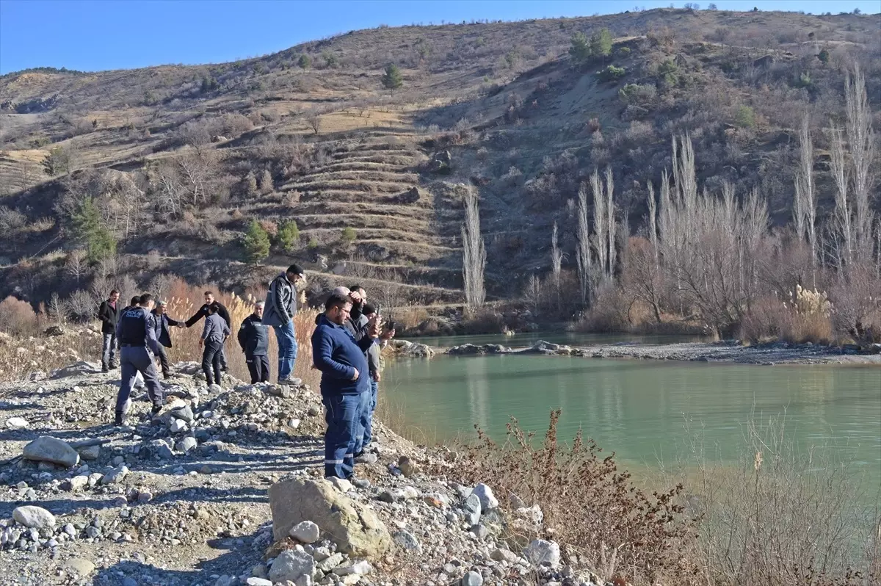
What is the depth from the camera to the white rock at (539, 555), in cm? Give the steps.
Edges: (523, 552), (560, 552)
True size across the line of sight ≈ 25.8 cm
Size in the image = 560 - 523 = 37 px
Focal length ≈ 740 px
Depth = focal length * true size / size in the image = 740 * 25.8 / 37 = 516.0 cm
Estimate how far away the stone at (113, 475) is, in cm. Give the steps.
Edges: (101, 484), (127, 467)
True size across the line of sight ≈ 26.3 cm
Size in the image = sqrt((127 - 101)^2 + (484 - 467)^2) = 31 px
Depth = focal length * true size / size in the image = 740 * 26.3 / 31 = 627.8 cm
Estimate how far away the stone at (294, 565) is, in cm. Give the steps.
Edges: (268, 571), (315, 570)
True size across the line of sight ≈ 27.0 cm
Size in the image = sqrt((315 - 268)^2 + (571 - 570)^2) = 47 px
Depth = focal length * true size / size in the image = 740 * 27.0 / 47 = 425.1 cm
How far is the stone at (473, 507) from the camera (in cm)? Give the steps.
Edges: (471, 493), (471, 526)
True size across the line of sight ≈ 25.5 cm
Size in the image = 526 - 493 = 33 px
Depth = focal length * true size / size in the image = 740 * 25.5 / 33 = 571.8 cm
